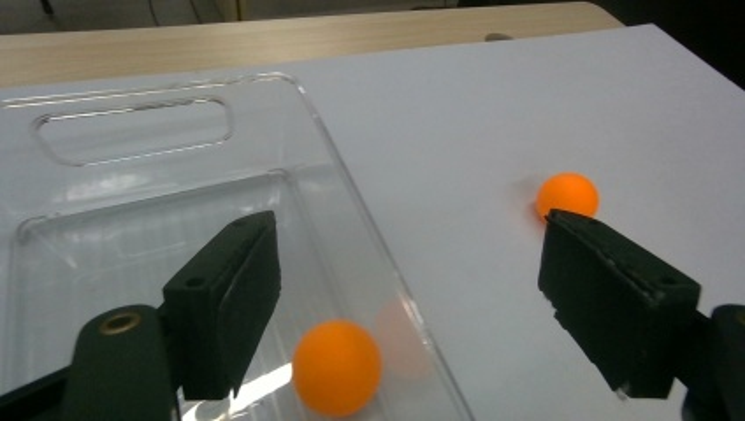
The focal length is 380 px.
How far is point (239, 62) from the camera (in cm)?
35.3
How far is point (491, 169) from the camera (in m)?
0.304
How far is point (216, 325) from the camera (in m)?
0.065
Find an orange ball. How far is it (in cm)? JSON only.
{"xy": [338, 365], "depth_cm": 16.2}
